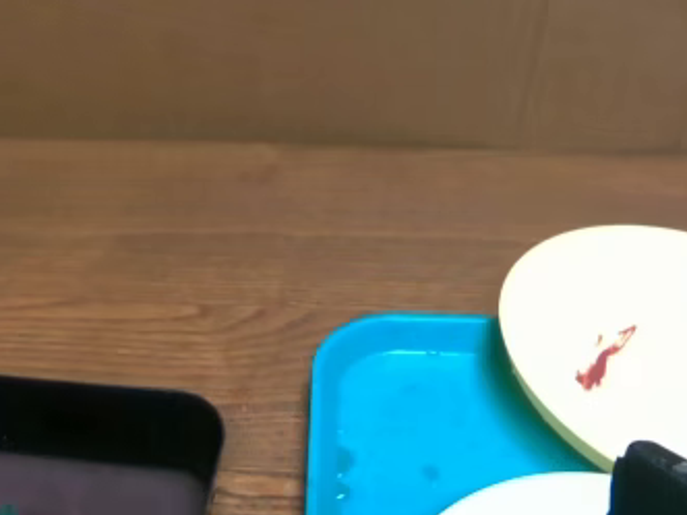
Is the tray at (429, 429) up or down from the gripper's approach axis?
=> down
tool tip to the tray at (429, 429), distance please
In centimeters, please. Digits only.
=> 24.1
